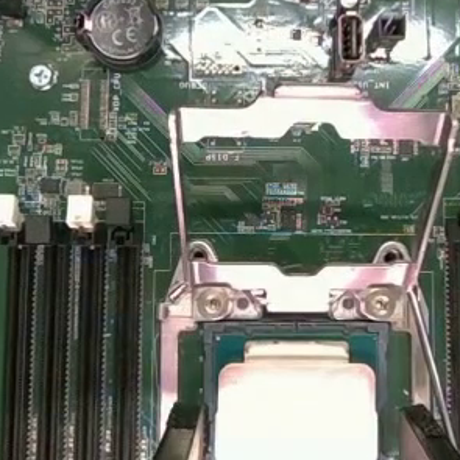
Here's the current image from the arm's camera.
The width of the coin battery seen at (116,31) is 0.023 m.
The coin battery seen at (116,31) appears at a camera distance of 0.178 m.
